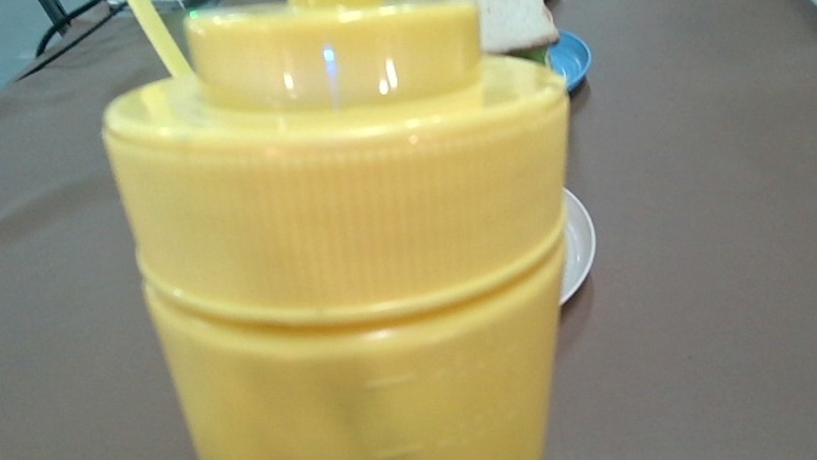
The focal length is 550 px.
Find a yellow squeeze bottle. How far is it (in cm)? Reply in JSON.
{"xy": [342, 192], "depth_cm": 6.4}
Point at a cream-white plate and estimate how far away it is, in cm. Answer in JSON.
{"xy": [579, 226], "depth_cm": 46.9}
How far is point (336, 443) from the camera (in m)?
0.08
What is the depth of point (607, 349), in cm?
39.2
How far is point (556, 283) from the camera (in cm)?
9.2
